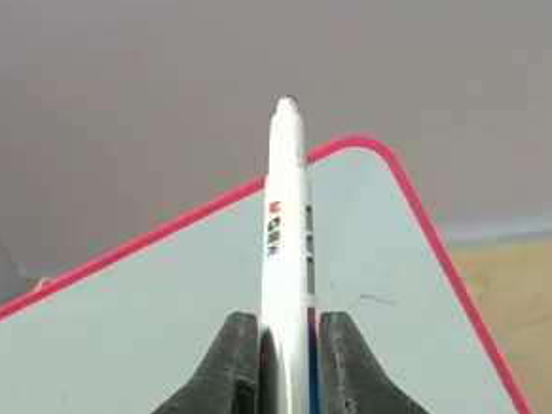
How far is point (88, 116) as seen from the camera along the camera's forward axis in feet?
2.88

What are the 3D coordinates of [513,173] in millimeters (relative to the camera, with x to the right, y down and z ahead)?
(214, -29, 737)

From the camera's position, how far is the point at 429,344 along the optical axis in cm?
42.4

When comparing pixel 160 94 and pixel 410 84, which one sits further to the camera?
pixel 160 94

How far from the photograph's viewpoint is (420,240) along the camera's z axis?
1.421ft

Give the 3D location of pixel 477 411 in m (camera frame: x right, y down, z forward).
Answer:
(0.103, 0.105, 0.416)

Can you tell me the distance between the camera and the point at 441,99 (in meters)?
0.72

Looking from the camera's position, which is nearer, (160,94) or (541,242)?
(541,242)

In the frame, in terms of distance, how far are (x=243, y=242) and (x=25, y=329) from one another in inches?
4.85

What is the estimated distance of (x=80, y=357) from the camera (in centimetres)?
42.5

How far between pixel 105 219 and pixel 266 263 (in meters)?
0.83

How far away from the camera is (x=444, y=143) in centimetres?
74.4

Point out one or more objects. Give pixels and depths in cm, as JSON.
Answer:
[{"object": "white marker", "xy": [287, 213], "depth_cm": 16.5}]

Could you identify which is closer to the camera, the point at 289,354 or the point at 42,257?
the point at 289,354

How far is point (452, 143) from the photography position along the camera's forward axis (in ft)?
2.43

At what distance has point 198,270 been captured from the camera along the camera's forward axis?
1.427ft

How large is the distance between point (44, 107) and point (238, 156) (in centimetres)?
22.3

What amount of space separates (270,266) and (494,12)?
0.55 metres
